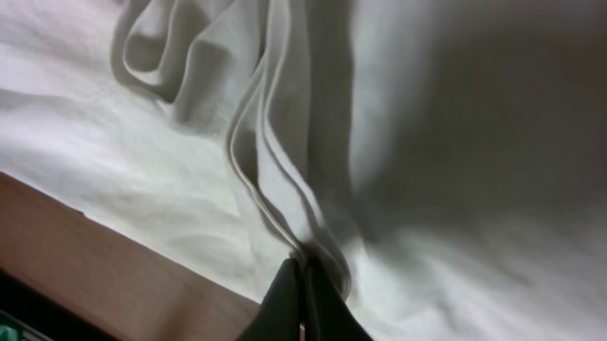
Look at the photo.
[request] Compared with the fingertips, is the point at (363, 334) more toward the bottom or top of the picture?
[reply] The point at (363, 334) is closer to the bottom edge than the fingertips.
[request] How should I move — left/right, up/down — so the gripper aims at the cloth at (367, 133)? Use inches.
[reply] It needs 0.9in to the right and 1.5in up.
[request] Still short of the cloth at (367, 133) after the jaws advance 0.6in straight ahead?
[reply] yes
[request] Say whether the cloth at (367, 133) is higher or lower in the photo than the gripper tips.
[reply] The cloth at (367, 133) is higher in the photo.
